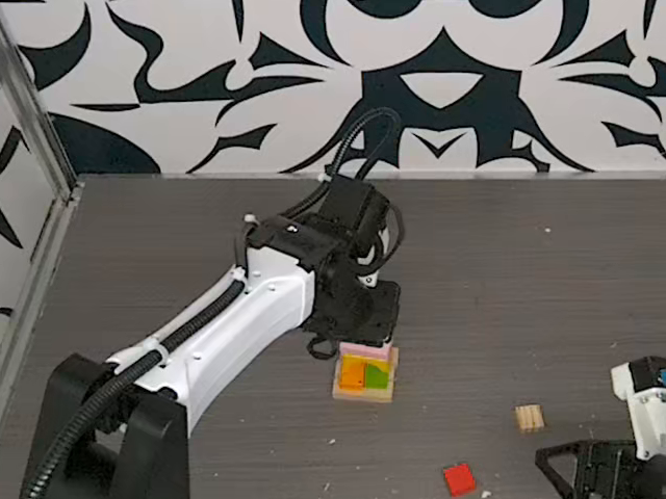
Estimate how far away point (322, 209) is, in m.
0.74
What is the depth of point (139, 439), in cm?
47.9
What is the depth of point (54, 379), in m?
0.50
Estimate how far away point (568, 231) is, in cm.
120.2
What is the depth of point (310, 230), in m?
0.68
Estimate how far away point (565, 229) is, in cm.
120.4
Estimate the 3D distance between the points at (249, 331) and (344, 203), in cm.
19.4
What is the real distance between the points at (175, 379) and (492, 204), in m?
0.82
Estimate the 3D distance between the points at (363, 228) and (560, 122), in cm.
57.2
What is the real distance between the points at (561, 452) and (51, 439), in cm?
44.1
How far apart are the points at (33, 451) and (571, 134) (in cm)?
92.9
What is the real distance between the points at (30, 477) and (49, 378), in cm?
6.9
